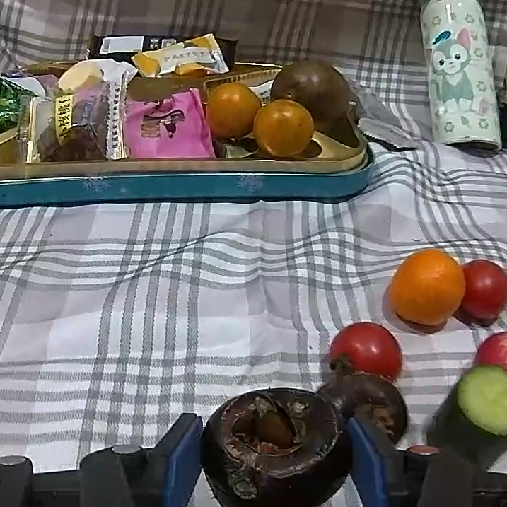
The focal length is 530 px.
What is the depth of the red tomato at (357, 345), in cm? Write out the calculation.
True span ≈ 3.1 cm
Endpoints: (334, 340), (401, 356)
Span in pixels = √((401 - 334)² + (356 - 340)²) = 69 px
Distance from the camera = focal length · true span / span in pixels = 530 · 3.1 / 69 = 23.8 cm
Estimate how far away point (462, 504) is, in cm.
8.0
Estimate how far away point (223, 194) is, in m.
0.341
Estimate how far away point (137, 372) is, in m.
0.237
